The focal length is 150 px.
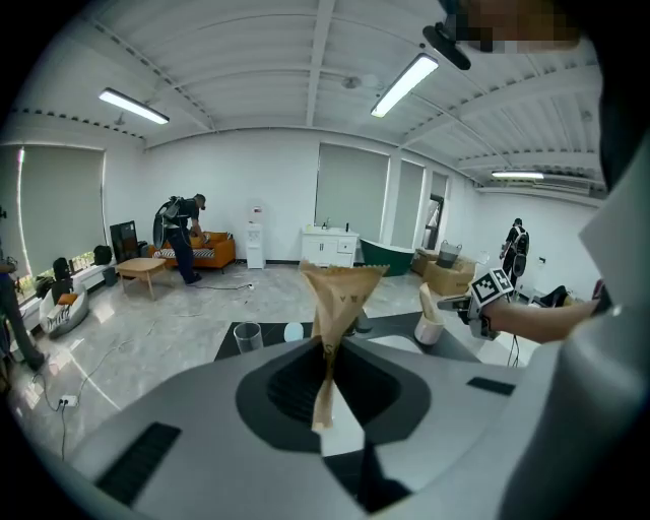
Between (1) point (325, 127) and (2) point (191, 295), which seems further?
(1) point (325, 127)

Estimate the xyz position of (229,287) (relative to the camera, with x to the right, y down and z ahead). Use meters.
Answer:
(-1.420, 0.408, 2.037)

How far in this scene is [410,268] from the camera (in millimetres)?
3420

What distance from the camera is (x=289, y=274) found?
8.769 ft

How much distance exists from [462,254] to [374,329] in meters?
5.080

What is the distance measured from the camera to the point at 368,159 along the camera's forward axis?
2818 millimetres

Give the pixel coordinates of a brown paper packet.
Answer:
(339,293)

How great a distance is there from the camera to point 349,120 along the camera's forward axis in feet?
7.168

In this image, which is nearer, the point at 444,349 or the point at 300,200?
the point at 444,349

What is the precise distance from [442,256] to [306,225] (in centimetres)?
262.9

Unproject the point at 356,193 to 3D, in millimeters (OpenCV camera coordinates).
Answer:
(675, -1409, 3018)

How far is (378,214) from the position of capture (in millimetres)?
3233

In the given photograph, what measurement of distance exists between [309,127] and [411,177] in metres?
2.454

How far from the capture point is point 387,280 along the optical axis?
109.04 inches

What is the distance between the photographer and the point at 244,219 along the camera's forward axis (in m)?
2.770

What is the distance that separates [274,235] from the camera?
2.959 metres

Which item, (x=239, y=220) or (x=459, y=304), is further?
(x=239, y=220)

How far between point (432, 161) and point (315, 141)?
2799mm
